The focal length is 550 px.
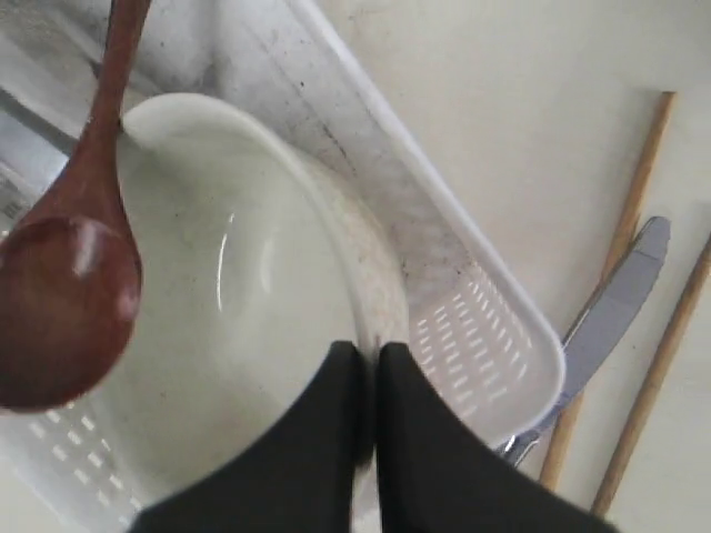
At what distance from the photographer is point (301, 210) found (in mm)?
185

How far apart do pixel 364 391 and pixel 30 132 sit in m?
0.125

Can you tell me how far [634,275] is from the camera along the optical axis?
214 mm

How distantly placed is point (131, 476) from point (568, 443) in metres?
0.175

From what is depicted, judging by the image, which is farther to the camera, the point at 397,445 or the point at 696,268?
the point at 696,268

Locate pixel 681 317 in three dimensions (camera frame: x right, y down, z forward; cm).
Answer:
(12.8, 2.8, 21.7)

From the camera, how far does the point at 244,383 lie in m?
0.185

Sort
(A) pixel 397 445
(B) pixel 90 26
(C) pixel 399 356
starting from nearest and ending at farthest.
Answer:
(A) pixel 397 445
(C) pixel 399 356
(B) pixel 90 26

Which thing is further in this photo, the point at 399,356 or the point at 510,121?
the point at 510,121

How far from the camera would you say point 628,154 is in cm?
20.3

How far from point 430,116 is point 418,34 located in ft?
0.095

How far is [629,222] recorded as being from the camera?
0.688ft

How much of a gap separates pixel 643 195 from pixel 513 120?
0.056m

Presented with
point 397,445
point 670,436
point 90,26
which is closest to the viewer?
point 397,445

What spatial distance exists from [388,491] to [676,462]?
0.668 ft

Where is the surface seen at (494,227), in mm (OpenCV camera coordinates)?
(55, -7, 216)

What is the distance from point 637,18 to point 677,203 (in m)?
0.069

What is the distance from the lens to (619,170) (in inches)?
8.08

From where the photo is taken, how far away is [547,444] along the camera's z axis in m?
0.239

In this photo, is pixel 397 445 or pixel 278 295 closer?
pixel 397 445

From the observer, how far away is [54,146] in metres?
0.161

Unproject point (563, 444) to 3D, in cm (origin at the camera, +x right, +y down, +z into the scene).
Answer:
(9.0, 8.6, 23.7)

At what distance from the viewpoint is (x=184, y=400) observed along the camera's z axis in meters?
0.178
